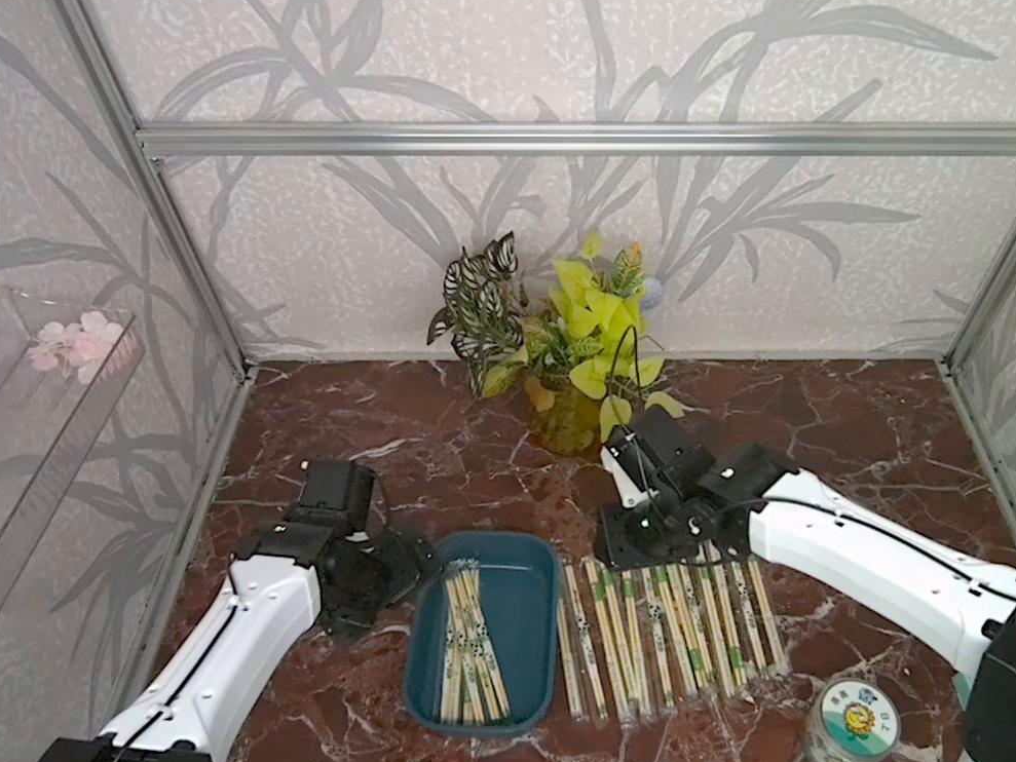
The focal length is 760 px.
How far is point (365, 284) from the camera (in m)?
1.159
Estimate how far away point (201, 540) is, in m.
1.024
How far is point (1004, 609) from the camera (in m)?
0.469
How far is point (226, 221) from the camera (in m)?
1.065
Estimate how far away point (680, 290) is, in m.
1.181
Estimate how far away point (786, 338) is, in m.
1.251
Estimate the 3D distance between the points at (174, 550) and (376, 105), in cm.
66.9
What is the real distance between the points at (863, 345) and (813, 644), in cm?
56.2
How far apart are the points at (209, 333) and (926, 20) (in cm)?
106.6
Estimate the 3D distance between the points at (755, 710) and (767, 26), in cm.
79.4
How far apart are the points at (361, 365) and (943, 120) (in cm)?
92.2
